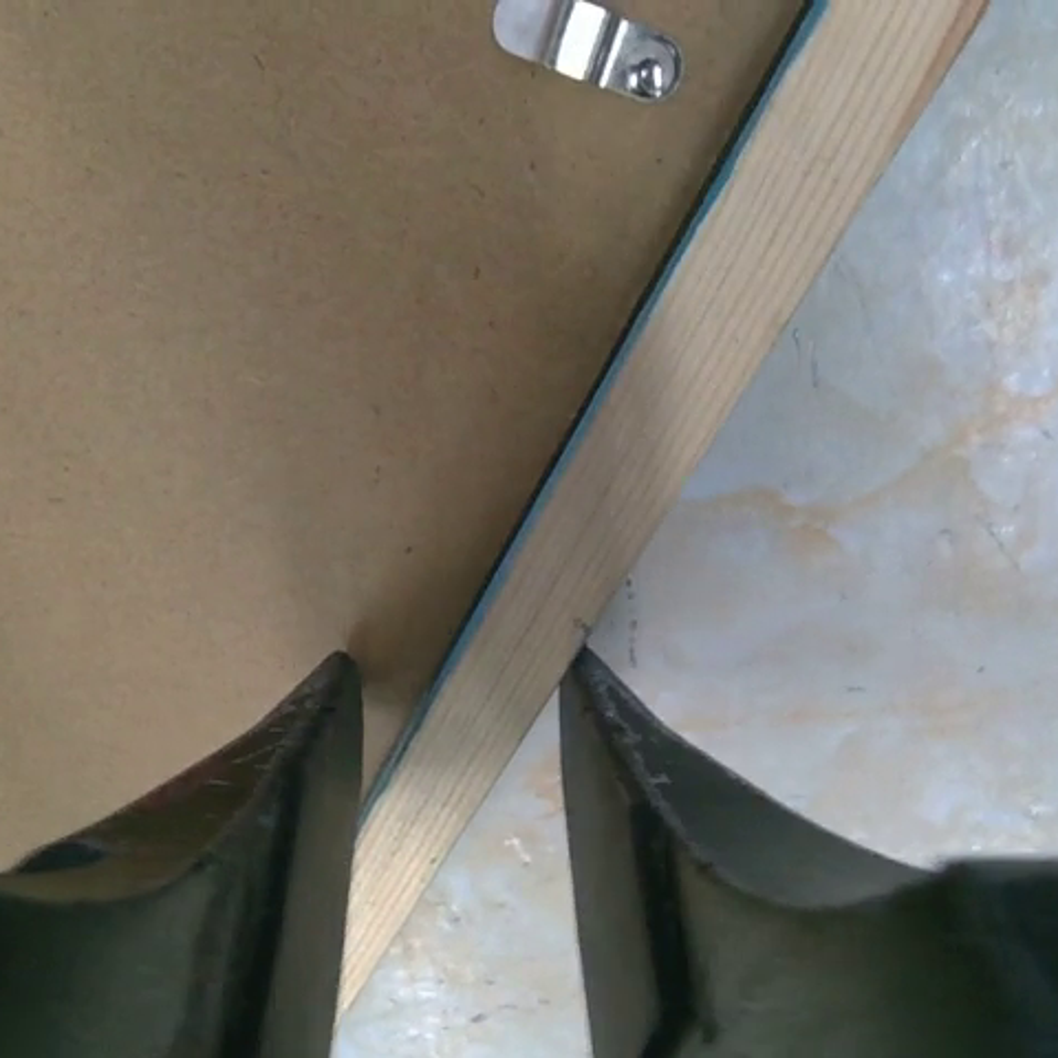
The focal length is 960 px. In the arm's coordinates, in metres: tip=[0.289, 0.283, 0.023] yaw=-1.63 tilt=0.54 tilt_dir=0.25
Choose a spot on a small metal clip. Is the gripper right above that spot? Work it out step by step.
Small metal clip: pixel (587, 45)
Spot straight below the gripper: (462, 666)
Error right in the picture: about 0.016 m
Error up in the picture: about 0.086 m
Picture right, in the arm's axes = (cos(yaw), sin(yaw)) = (cos(-1.63), sin(-1.63)) = (-0.059, -0.998)
Picture up, in the arm's axes = (-sin(yaw), cos(yaw)) = (0.998, -0.059)
Move = error right * picture right + error up * picture up = 0.016 * (-0.059, -0.998) + 0.086 * (0.998, -0.059) = (0.085, -0.021) m
Goal = tip + move = (0.289, 0.283) + (0.085, -0.021) = (0.374, 0.262) m
Distance to move = sqrt(0.085^2 + (-0.021)^2) = 0.088 m
Lined up (within 0.02 m)? 0.088 >= 0.02, so no
